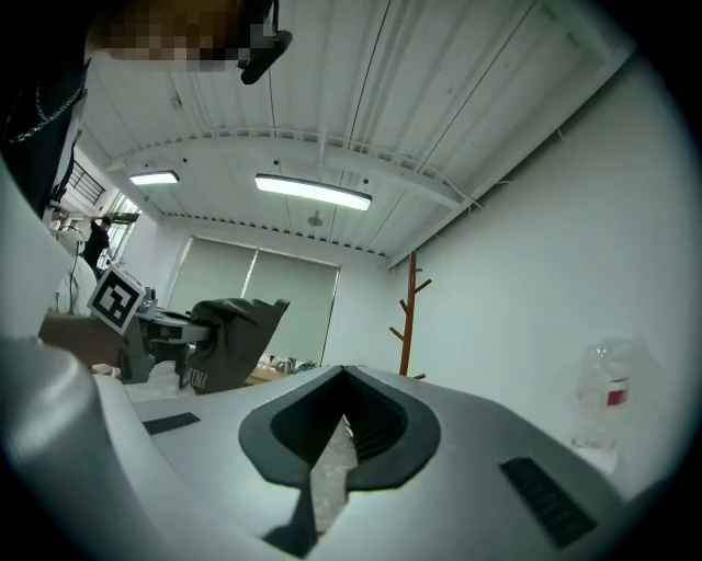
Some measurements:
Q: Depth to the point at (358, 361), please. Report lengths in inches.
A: 104.5 in.
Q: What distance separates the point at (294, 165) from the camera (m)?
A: 1.517 m.
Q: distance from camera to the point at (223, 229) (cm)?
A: 269.9 cm.
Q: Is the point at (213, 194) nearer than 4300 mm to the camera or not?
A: Yes.
